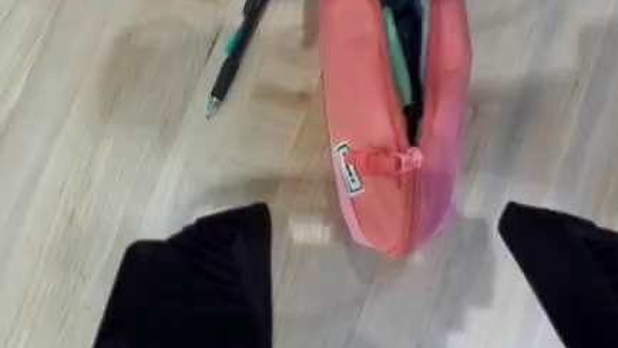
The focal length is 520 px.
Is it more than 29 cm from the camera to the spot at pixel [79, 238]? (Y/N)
Y

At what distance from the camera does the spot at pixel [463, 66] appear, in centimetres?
33.0 cm

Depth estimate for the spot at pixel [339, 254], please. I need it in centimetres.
39.5 cm

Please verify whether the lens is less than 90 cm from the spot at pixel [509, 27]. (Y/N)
Y

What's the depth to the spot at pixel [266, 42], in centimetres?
41.6 cm

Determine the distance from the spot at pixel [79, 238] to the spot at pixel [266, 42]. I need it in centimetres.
21.7 cm

